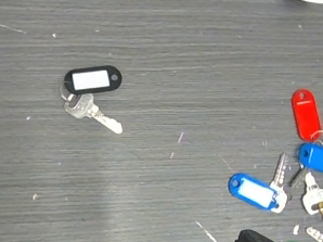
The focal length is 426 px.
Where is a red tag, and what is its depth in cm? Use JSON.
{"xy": [304, 112], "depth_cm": 38.5}
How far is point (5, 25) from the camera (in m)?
0.348
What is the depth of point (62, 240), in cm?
35.7
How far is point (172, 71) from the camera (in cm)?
36.9
